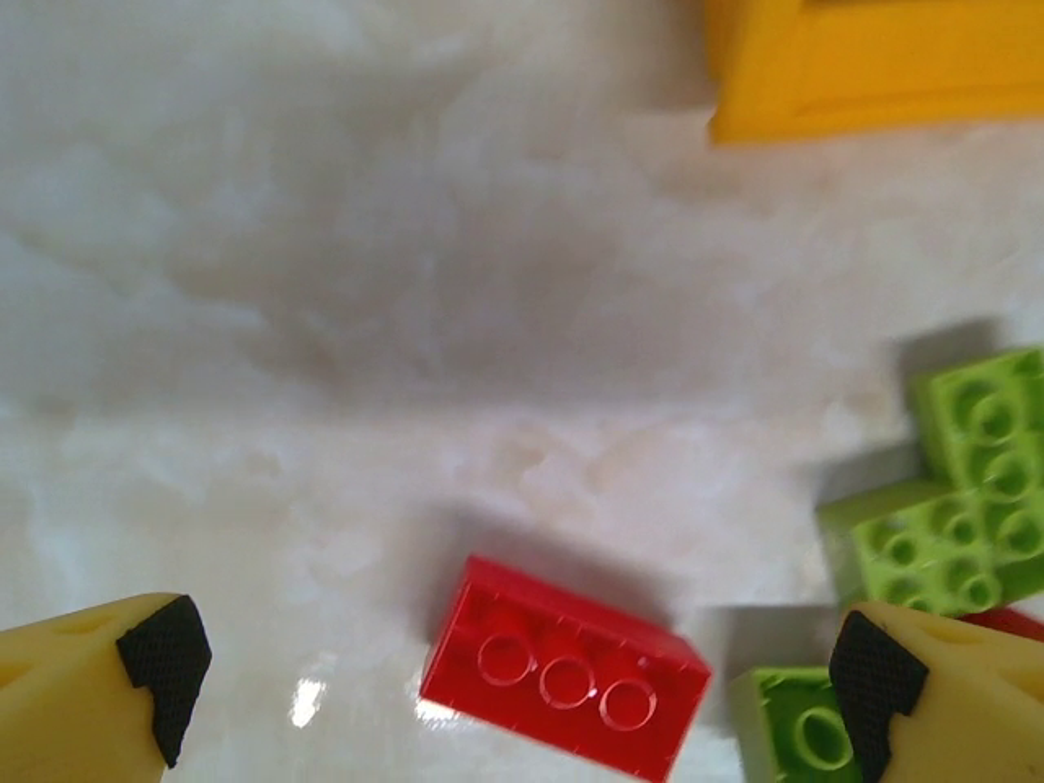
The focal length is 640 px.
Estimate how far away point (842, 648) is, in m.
0.09
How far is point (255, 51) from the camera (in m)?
0.16
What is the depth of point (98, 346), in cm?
16.4
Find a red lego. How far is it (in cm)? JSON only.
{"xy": [565, 669], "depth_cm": 15.4}
